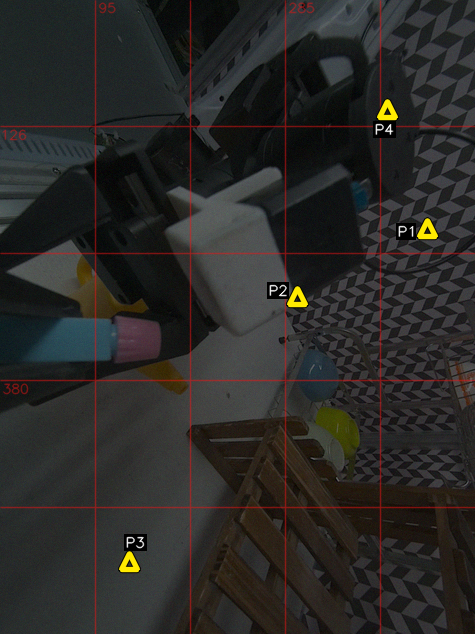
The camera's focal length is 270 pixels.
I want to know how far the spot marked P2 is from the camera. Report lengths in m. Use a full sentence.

The z-distance from the camera to the spot marked P2 is 0.079 m.

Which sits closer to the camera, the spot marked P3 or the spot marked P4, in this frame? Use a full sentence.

When the spot marked P3 and the spot marked P4 are compared by distance to the camera, the closer is the spot marked P4.

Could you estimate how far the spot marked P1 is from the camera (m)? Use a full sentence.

Seen from the camera, the spot marked P1 lies at a depth of 0.546 m.

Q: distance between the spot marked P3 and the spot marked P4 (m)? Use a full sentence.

distance from the spot marked P3 to the spot marked P4 is roughly 0.430 m

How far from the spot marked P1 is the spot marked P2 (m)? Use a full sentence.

The 3D distance between the spot marked P2 and the spot marked P1 comes to 0.595 m.

